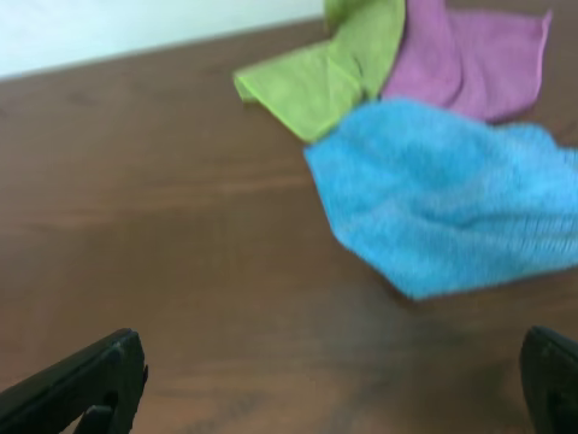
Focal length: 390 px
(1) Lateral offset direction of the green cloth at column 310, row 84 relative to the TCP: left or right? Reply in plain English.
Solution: Looks like left.
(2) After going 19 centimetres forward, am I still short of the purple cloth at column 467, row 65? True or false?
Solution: true
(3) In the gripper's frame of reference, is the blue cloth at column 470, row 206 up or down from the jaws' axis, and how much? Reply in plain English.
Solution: For the arm to point straight at the blue cloth at column 470, row 206, its up/down shift in the gripper's frame is 4.1 centimetres down.
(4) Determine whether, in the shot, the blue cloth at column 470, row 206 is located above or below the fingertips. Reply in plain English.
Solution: In the shot, the blue cloth at column 470, row 206 is above the fingertips.
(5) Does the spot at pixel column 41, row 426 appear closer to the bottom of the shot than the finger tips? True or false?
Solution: True.
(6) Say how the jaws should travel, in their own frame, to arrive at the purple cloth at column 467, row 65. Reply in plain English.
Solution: Shift 14.5 centimetres to the right, 4.5 centimetres up and 36.2 centimetres forward.
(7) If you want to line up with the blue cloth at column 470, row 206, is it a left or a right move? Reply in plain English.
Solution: For the blue cloth at column 470, row 206, it's right.
